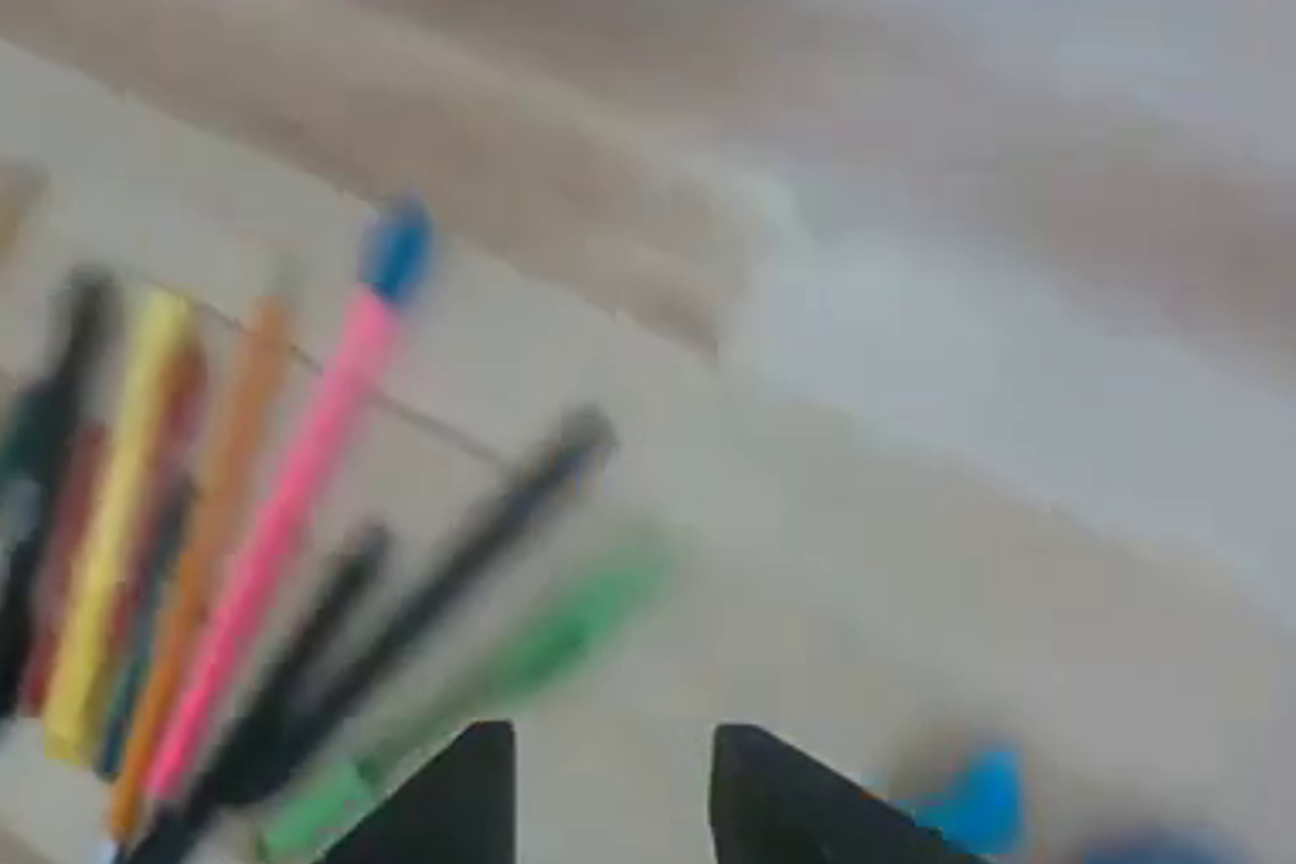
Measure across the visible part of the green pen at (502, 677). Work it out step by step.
Real size ≈ 13.4 cm
Opposite edges: (263, 859), (664, 555)
Size in pixels = sqrt((664 - 263)^2 + (859 - 555)^2) = 503 px
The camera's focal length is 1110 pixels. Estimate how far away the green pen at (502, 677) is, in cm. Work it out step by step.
Distance from the camera = focal length * real size / size in pixels = 1110 * 13.4 / 503 = 29.6 cm
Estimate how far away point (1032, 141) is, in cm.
24.3
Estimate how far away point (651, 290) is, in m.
0.27
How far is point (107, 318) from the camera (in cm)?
31.4
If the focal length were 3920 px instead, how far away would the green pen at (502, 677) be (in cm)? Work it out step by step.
Distance from the camera = focal length * real size / size in pixels = 3920 * 13.4 / 503 = 104.4 cm
